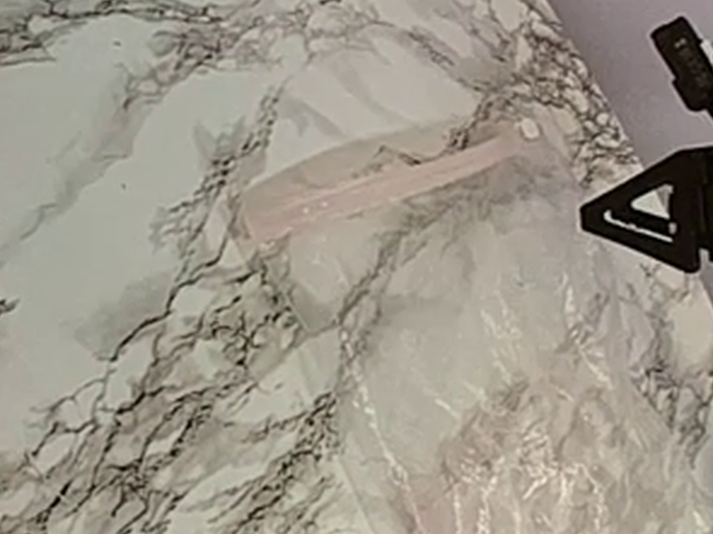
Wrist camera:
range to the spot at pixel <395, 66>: 50.9cm
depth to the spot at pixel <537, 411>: 48.4cm
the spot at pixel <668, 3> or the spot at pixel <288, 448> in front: The spot at pixel <288, 448>
